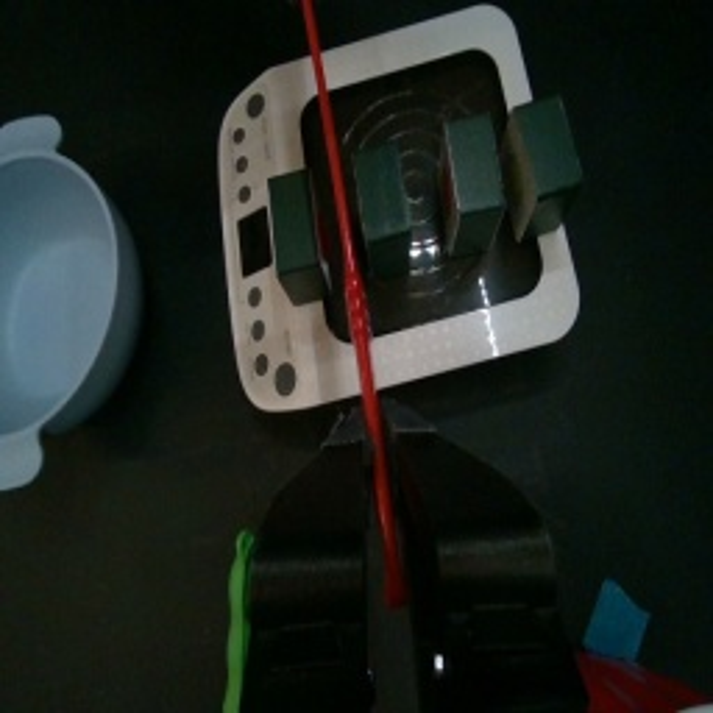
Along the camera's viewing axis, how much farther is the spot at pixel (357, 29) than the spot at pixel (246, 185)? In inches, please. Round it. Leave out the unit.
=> 2
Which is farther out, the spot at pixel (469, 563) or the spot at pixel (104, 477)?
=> spot at pixel (104, 477)
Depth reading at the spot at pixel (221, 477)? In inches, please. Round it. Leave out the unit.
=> 9
